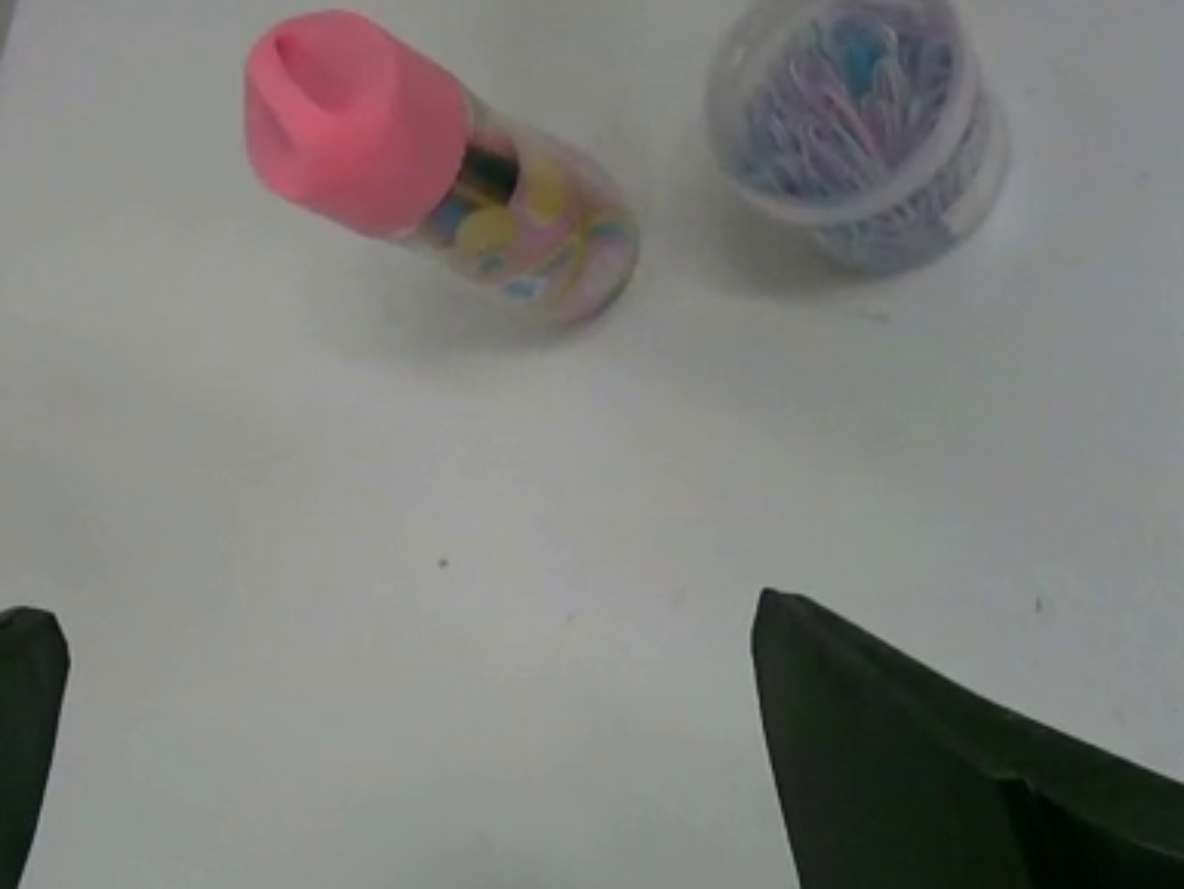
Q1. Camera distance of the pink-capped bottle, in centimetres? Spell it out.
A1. Twenty-five centimetres.

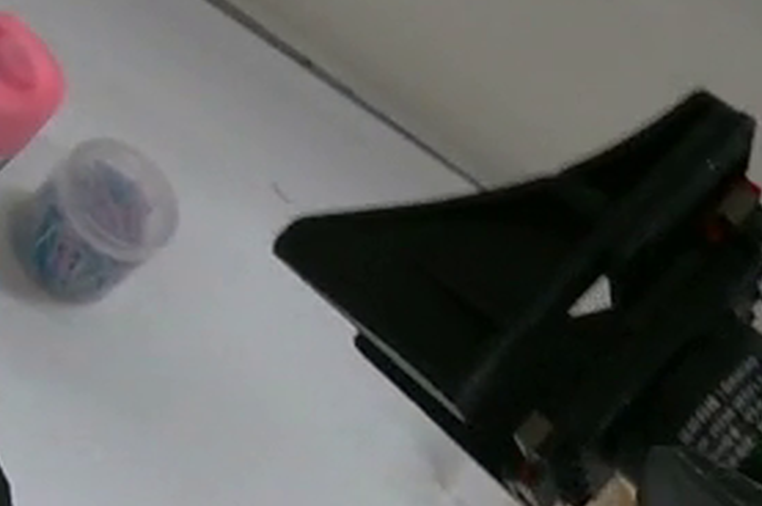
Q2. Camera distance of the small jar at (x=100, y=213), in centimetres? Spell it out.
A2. Forty-seven centimetres.

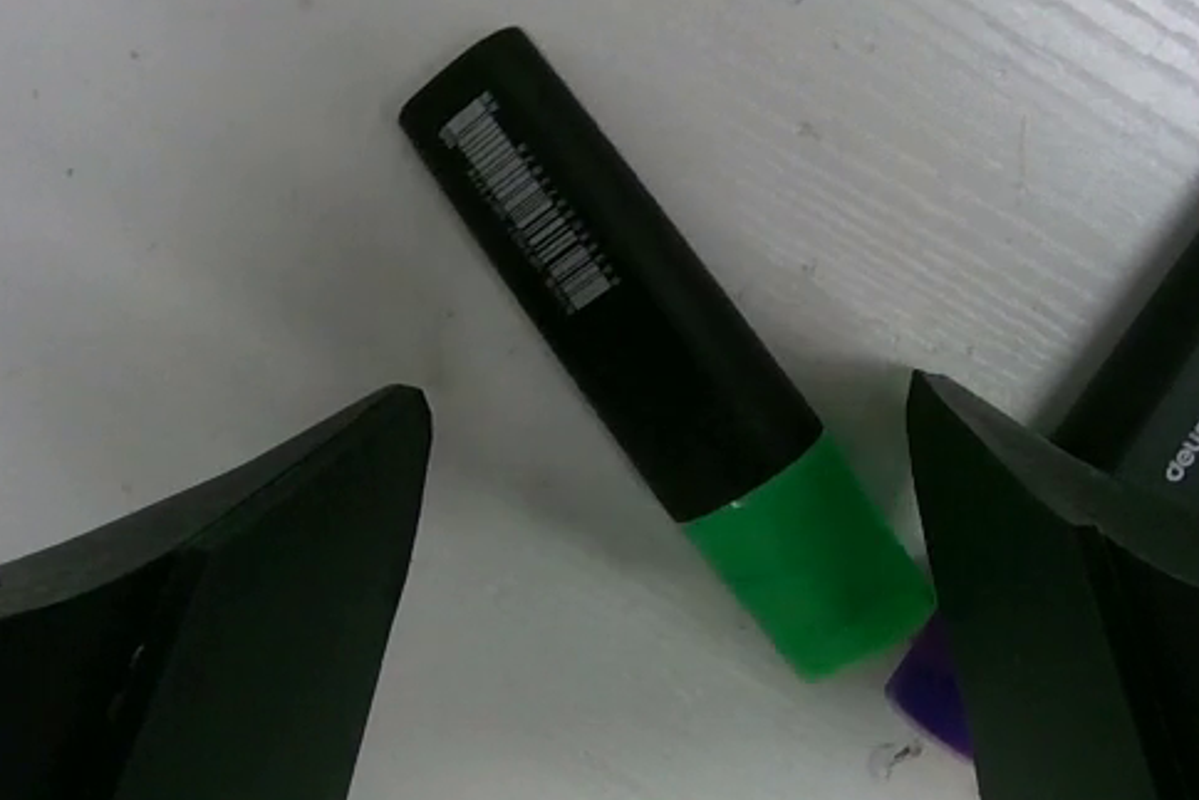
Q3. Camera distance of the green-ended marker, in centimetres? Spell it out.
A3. Fourteen centimetres.

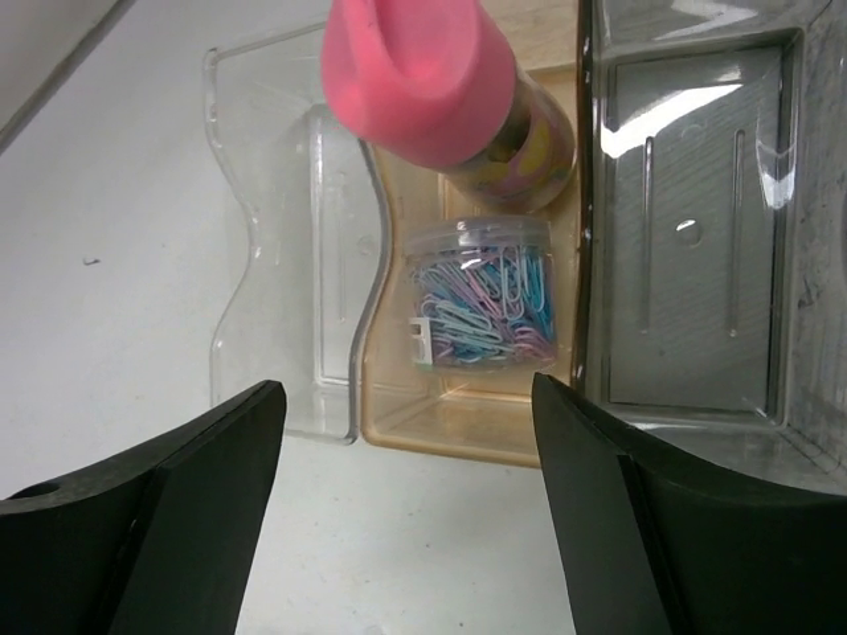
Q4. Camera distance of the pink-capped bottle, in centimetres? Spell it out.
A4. Eleven centimetres.

